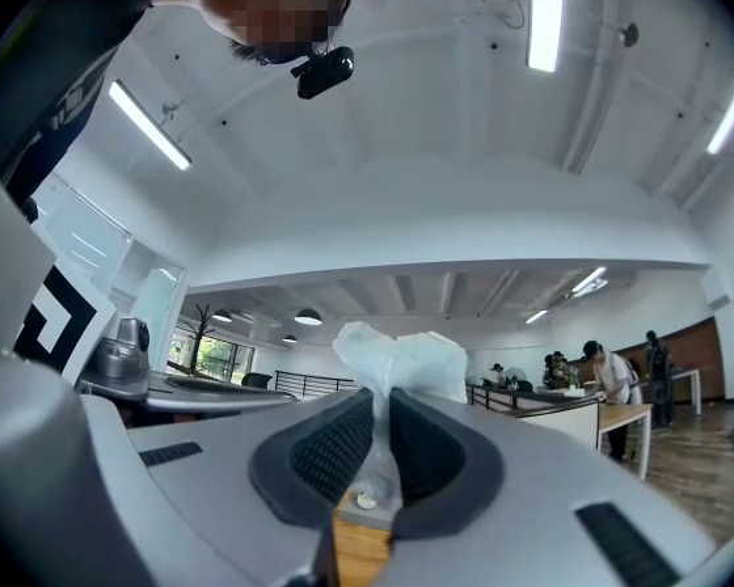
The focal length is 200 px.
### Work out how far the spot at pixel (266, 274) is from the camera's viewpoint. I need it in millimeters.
~2040 mm.

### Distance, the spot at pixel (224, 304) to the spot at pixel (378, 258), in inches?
~238.7 in.

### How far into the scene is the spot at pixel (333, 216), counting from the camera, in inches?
~82.6 in.

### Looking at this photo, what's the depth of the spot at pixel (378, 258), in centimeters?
~169.5 cm.

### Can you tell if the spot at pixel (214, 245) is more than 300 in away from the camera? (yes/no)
No.

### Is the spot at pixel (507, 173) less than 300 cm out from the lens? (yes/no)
Yes.

